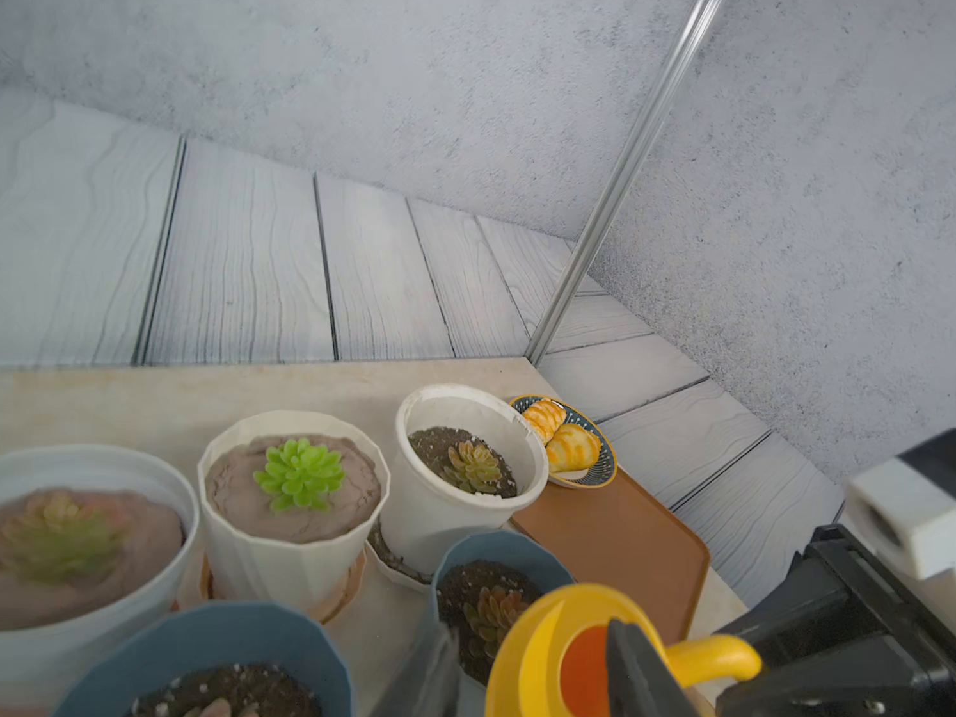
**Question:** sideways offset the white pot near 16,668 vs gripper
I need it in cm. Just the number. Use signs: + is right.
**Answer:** -25.8

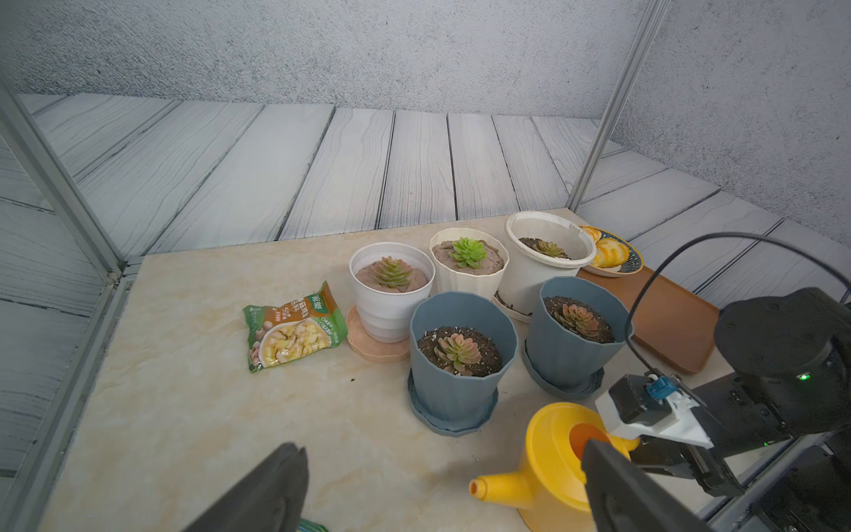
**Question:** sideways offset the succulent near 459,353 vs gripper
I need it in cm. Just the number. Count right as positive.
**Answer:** 3.1

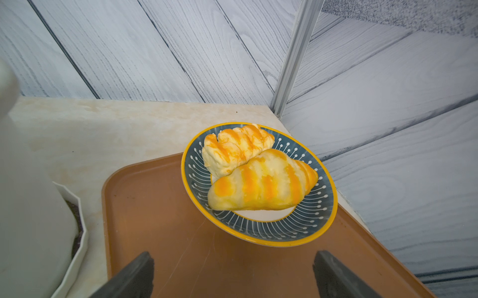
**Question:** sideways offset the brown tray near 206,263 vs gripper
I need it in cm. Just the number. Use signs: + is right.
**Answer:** -2.9

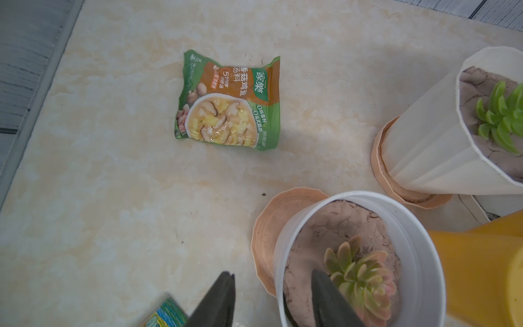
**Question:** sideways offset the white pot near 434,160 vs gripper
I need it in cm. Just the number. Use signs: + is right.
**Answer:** 16.7

